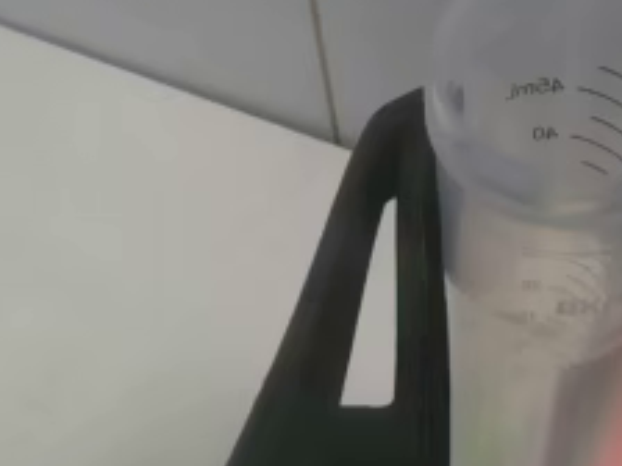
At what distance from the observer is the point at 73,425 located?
0.365 meters

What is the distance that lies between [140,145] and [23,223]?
0.060m

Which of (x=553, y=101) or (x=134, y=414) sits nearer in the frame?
(x=553, y=101)

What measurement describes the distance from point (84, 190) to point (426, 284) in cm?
34.7

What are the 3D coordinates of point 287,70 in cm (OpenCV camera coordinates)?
(-0.9, -7.0, 39.3)

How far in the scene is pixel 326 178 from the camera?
0.407m

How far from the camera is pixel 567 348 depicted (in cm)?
11.4

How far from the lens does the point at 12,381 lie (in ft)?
1.243

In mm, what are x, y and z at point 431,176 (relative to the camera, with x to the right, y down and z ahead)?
(15, -7, 109)

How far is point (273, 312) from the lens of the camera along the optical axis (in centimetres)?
37.7

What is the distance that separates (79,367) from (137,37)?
15.3cm

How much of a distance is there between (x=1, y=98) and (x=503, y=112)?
0.383 metres

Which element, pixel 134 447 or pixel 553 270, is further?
pixel 134 447

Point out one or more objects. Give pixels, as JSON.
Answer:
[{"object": "empty graduated tube", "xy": [567, 173]}]

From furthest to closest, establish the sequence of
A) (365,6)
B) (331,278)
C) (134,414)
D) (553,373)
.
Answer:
(134,414) > (365,6) > (553,373) > (331,278)

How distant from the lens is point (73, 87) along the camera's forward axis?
460 millimetres

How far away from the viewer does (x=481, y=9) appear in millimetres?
111

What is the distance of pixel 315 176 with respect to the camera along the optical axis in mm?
409
